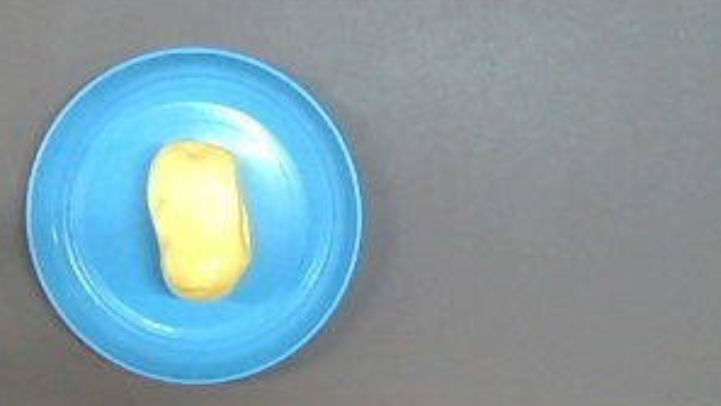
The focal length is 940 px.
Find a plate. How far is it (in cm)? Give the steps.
Location: (226, 100)
Edges: (27, 216), (360, 216)
Apparent size = 360 − 27 = 333 px
True size ≈ 19.5 cm
Depth = focal length × true size ÷ apparent size = 940 × 19.5 ÷ 333 = 55.0 cm
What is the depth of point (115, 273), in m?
0.567
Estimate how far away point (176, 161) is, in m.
0.518
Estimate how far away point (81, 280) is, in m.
0.564
